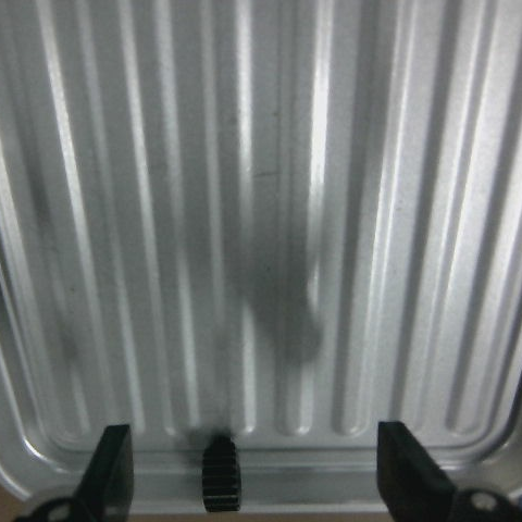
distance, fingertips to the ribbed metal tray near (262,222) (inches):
2.7
